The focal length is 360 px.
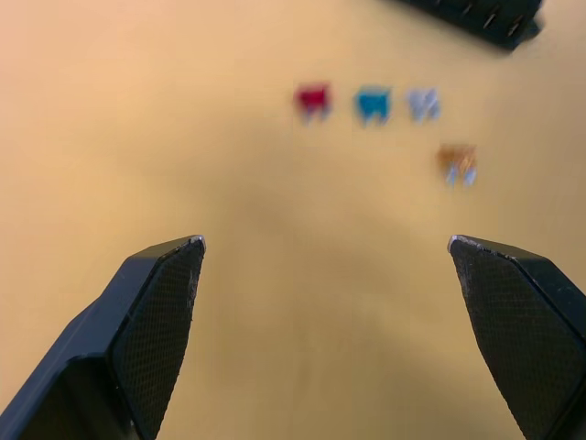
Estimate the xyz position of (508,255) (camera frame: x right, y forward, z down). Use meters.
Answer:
(0.047, 0.078, 0.009)

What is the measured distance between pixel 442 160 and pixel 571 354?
0.143 m

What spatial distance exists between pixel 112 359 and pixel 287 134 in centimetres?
15.2

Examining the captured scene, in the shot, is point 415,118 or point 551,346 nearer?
point 551,346

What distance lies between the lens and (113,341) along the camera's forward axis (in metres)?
0.058

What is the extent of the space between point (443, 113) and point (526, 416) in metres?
0.169

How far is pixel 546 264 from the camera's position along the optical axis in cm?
7.5

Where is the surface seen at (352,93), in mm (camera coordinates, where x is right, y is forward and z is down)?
(33, 205, -68)

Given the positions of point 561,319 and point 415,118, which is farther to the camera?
point 415,118

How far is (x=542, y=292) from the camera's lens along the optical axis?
2.64 inches

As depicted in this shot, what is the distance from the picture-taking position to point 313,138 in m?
0.192

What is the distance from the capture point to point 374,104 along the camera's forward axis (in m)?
0.202

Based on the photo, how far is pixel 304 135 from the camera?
0.632 ft

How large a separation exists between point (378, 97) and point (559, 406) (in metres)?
0.174

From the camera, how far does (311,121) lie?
196 millimetres

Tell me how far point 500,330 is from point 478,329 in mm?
11

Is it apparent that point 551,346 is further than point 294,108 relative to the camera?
No

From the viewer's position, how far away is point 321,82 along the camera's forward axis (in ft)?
0.676

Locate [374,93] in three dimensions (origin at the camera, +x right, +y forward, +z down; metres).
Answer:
(0.046, 0.206, -0.069)

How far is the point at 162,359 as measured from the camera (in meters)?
0.072
